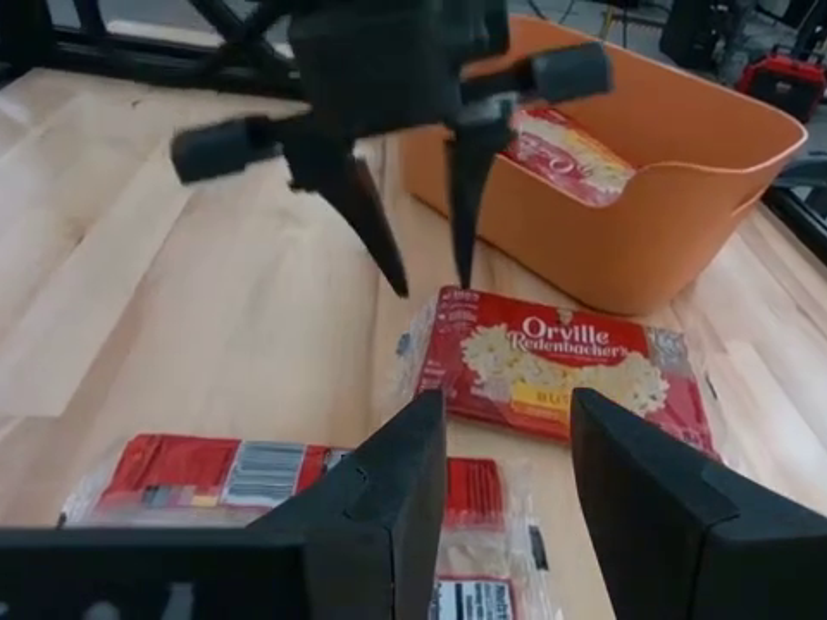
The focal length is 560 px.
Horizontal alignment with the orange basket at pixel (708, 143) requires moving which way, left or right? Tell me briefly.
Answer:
Right, that's it.
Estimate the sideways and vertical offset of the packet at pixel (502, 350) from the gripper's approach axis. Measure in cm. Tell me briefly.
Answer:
It's 1.1 centimetres right and 7.3 centimetres down.
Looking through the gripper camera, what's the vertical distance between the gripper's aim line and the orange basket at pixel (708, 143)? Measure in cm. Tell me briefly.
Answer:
That's 2.8 centimetres up, gripper frame.
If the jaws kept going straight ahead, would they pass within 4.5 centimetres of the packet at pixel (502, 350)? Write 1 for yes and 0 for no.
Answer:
0
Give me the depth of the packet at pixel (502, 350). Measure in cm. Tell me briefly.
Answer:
That's 31.1 centimetres.
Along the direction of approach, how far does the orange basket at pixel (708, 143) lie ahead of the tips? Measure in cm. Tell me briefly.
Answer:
35.1 centimetres more.
